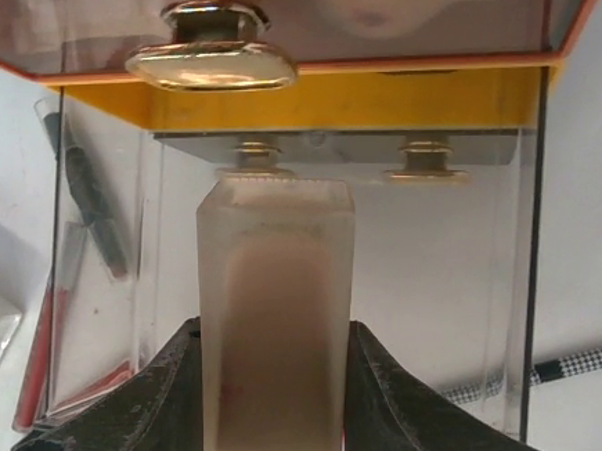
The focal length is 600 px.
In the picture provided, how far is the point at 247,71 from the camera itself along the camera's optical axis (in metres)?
0.135

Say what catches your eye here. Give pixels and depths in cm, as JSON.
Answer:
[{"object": "frosted square beige foundation bottle", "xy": [274, 289], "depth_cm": 12.3}]

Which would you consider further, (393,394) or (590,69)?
(590,69)

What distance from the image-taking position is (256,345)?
12.5 centimetres

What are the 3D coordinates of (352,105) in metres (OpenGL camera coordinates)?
(0.020, 0.047, -0.241)

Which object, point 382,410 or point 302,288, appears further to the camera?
point 302,288

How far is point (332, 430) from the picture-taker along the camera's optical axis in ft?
0.423

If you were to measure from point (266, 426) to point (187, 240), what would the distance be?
0.223 meters

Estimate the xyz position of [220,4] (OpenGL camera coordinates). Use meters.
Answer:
(-0.018, 0.048, -0.132)

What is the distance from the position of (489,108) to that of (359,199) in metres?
0.101

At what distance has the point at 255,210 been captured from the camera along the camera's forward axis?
0.121 metres

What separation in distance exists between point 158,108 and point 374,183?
4.61 inches

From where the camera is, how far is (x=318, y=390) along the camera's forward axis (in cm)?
12.7

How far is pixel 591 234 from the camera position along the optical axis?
28.5 cm

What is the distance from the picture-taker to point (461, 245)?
0.985 ft

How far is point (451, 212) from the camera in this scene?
0.303m

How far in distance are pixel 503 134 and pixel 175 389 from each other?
0.605 feet

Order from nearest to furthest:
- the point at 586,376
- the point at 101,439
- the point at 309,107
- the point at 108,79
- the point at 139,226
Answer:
the point at 101,439
the point at 108,79
the point at 309,107
the point at 586,376
the point at 139,226
